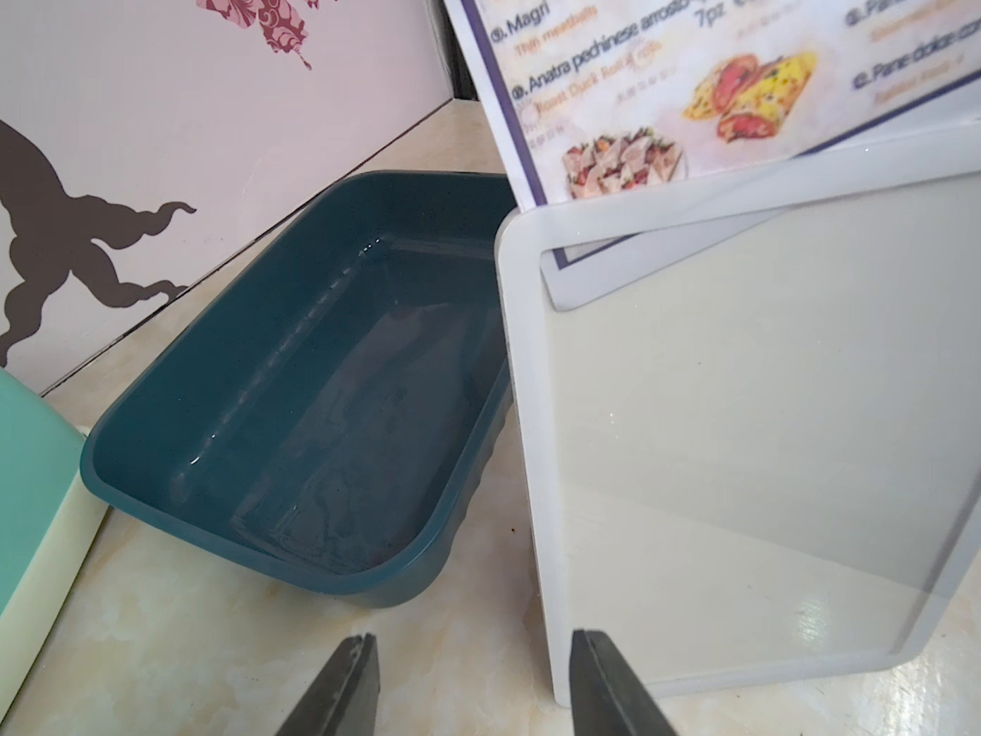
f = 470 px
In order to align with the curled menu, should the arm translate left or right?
Right.
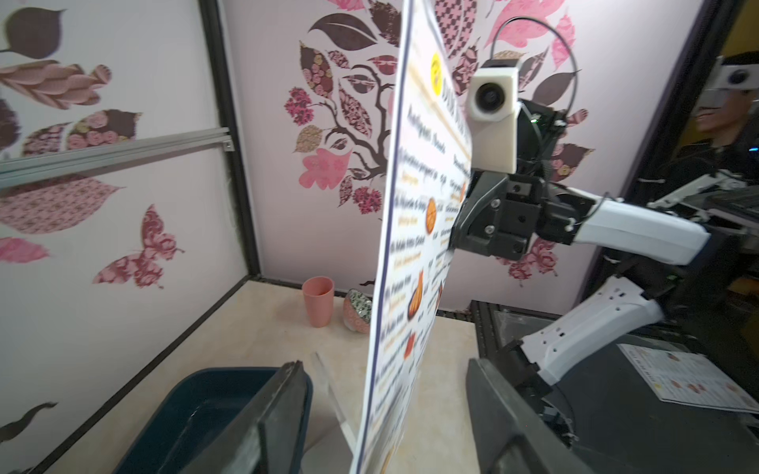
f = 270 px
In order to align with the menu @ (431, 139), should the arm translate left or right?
Right.
